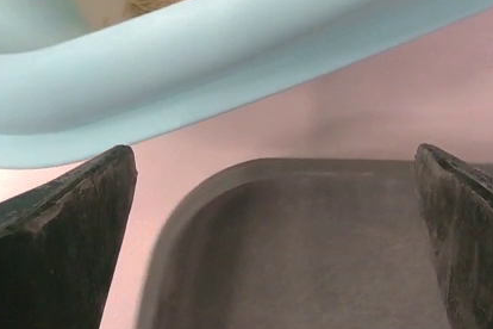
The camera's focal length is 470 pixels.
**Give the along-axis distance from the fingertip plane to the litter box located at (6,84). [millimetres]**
15

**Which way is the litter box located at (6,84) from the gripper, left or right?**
left

